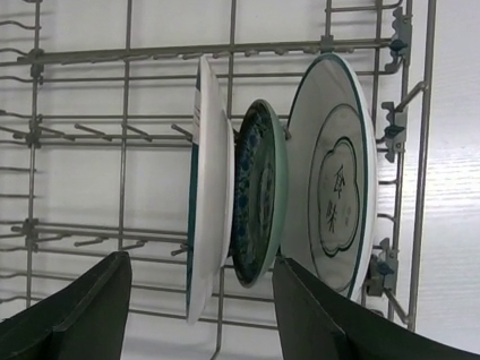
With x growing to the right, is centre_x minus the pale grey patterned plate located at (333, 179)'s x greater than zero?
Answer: No.
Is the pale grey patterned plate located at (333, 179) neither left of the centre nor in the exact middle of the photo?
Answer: Yes.
